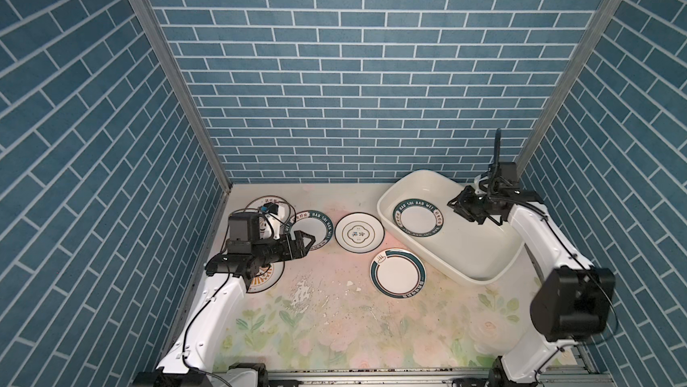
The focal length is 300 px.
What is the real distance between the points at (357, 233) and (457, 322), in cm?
43.2
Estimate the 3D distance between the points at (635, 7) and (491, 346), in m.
0.93
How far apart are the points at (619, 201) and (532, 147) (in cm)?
41.3
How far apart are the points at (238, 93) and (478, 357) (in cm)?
107.3
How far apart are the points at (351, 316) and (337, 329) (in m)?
0.06
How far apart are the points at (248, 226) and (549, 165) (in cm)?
99.6
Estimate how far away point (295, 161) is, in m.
1.19
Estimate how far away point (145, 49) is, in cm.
80.9
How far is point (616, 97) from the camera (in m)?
0.76
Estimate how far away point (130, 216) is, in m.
0.74
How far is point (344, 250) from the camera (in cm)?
102.5
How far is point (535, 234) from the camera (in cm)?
56.2
